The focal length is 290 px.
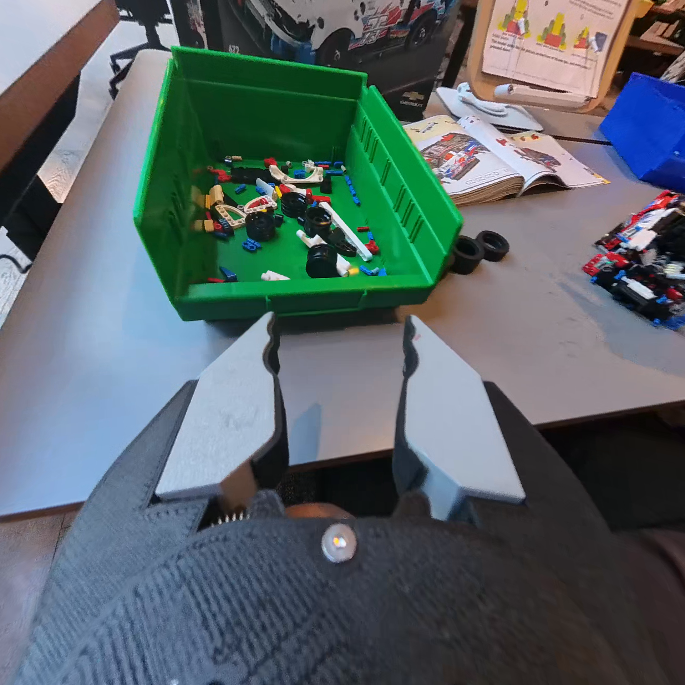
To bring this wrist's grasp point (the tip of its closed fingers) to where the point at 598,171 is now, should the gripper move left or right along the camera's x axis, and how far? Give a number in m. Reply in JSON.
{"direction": "right", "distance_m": 0.509}

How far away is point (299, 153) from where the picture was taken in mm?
391

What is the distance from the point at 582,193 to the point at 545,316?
14.00 inches

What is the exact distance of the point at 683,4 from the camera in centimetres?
342.9

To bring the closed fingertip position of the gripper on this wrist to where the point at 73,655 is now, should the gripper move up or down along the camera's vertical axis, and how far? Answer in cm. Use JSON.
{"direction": "down", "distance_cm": 5.8}

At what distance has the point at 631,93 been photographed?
64.0cm

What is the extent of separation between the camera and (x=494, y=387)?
0.291ft

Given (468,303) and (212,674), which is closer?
(212,674)

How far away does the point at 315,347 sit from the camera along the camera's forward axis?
0.826ft

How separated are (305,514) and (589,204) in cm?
63.7

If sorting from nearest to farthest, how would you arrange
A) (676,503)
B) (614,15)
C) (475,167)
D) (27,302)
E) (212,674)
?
1. (212,674)
2. (27,302)
3. (676,503)
4. (475,167)
5. (614,15)

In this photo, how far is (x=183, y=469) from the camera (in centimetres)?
6.5

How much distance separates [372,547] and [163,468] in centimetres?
4.9

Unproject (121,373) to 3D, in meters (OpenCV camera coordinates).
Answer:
(-0.163, 0.023, 0.213)

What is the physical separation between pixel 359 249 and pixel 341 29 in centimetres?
45.2

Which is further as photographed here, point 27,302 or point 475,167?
point 475,167

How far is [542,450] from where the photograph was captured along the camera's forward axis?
0.229ft

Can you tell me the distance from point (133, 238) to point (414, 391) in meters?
0.323

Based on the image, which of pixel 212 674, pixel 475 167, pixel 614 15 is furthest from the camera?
pixel 614 15

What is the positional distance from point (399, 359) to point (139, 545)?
0.226 metres

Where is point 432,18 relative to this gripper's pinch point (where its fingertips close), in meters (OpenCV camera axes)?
(0.151, -0.525, 0.327)

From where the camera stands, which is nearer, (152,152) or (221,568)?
(221,568)

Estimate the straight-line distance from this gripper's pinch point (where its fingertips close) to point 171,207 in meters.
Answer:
0.157

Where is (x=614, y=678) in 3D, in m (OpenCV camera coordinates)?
(0.036, 0.044, 0.038)

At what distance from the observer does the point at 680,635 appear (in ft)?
0.717

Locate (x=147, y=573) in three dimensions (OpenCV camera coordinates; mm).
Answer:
(-31, 37, 46)

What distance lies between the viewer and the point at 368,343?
0.263 meters
